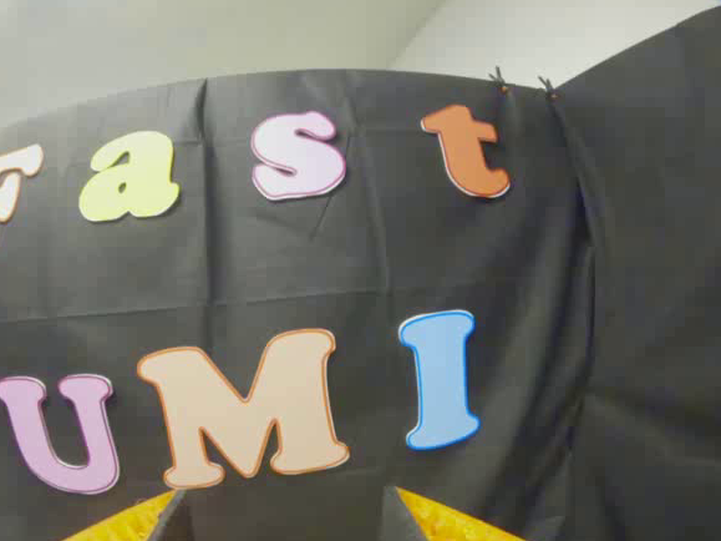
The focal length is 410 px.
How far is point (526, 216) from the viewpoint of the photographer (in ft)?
3.026

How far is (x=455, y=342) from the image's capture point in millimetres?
783

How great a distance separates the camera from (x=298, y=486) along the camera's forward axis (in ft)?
2.120

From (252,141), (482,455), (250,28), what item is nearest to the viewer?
(482,455)

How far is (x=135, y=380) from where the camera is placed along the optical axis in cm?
62.8

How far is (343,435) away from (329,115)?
0.800m

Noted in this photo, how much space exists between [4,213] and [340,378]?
88.0cm

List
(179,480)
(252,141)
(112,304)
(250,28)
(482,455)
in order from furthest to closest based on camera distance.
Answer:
(250,28) > (252,141) > (482,455) > (112,304) > (179,480)

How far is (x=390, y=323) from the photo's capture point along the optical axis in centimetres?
76.2

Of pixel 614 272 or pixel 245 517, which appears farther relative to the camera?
pixel 614 272

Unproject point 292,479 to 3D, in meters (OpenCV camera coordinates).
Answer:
(-0.116, 0.435, 0.647)

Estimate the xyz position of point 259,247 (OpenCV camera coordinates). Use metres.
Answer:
(-0.188, -0.053, 0.757)

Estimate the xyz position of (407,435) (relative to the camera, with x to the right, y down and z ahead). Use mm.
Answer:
(100, 356, 720)

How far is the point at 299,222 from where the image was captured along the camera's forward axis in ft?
2.595

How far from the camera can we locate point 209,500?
0.599 m

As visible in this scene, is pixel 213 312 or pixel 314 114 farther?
pixel 314 114

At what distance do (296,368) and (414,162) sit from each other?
57.1 cm

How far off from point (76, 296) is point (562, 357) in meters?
1.061

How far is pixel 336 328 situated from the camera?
735 mm

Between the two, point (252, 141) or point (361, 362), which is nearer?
point (361, 362)

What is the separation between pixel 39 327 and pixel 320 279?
1.908ft

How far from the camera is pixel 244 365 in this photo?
2.221 ft

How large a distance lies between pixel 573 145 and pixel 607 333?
60.5 cm
